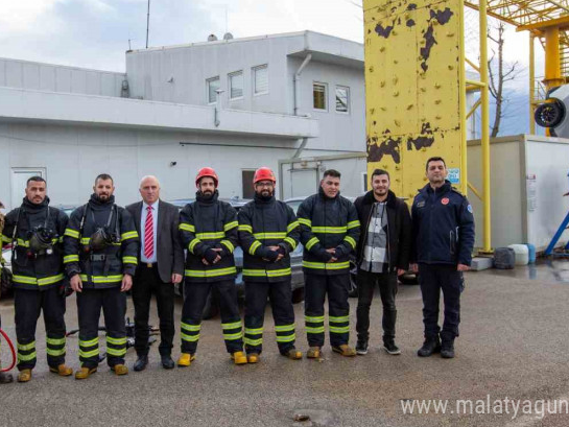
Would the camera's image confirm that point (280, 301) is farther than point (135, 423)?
Yes

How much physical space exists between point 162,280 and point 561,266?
8.68m

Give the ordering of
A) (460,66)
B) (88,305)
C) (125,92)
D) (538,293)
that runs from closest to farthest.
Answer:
(88,305) → (538,293) → (460,66) → (125,92)

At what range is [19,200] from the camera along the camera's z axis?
43.9 feet

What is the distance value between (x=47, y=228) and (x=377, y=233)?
124 inches

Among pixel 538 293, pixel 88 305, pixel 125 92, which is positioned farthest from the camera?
pixel 125 92

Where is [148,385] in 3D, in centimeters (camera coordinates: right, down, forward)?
(-117, 148, 498)

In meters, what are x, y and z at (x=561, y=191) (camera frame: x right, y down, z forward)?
(5.95, -0.48, 13.50)

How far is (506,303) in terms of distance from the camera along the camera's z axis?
27.2ft

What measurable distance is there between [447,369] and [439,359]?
11.6 inches

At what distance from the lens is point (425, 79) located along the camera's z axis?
11.3 metres

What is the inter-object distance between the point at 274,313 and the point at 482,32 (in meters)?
7.81

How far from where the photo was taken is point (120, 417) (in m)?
4.27

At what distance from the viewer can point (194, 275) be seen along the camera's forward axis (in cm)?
558

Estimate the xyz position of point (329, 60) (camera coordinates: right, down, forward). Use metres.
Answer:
(1.51, -5.28, 20.51)

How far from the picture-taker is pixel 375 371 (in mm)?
5385

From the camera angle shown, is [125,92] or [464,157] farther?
[125,92]

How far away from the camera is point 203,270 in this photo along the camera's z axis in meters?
5.58

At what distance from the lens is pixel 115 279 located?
207 inches

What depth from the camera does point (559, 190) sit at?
1340cm

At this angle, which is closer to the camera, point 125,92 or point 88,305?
point 88,305

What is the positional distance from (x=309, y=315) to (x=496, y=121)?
1158 inches

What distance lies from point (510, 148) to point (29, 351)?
10127 millimetres
